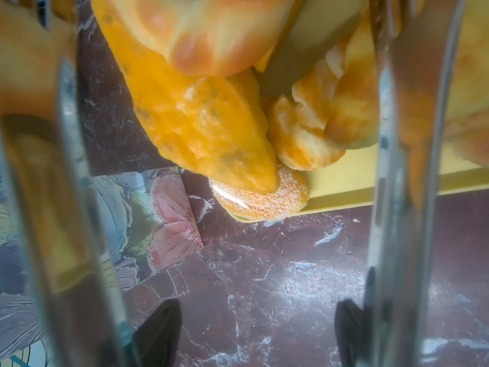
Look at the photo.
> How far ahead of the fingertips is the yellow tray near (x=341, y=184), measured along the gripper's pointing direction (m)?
0.111 metres
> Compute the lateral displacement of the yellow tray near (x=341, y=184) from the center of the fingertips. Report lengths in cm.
right: 7.3 centimetres
